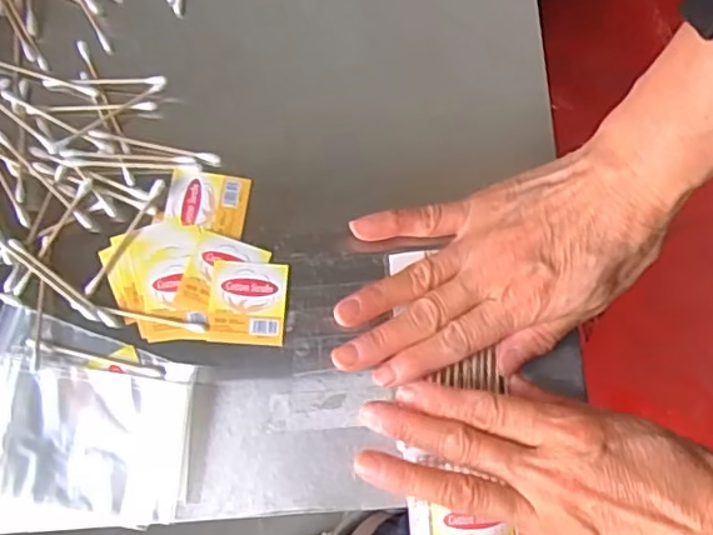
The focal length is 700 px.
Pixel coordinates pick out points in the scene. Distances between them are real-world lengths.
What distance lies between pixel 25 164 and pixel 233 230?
4.70 inches

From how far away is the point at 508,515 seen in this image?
0.296m

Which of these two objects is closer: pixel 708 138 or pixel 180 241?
pixel 708 138

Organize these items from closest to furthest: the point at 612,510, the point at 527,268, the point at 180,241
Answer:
the point at 612,510, the point at 527,268, the point at 180,241

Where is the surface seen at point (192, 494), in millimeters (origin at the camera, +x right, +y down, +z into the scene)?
(-82, 113, 347)

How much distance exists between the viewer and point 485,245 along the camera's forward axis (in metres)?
0.342

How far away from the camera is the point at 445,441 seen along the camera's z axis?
31.6cm

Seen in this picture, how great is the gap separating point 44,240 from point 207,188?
8.9 centimetres

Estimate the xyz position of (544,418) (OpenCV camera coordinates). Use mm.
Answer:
(82, 66, 305)

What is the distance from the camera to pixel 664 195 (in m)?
0.312

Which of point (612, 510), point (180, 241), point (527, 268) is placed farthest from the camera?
point (180, 241)

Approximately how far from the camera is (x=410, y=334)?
344 millimetres

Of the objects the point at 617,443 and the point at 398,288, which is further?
the point at 398,288

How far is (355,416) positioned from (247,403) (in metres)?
0.057

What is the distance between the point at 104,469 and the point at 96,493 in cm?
1.2

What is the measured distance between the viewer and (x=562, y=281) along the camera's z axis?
1.071 ft

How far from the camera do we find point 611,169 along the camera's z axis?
321mm

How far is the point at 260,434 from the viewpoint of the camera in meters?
0.355

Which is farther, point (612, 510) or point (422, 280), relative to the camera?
point (422, 280)

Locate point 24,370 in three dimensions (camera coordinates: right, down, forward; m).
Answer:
(-0.169, 0.053, 0.354)

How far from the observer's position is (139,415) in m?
0.355

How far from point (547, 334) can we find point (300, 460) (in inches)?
5.46

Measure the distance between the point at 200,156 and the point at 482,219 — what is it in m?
0.154
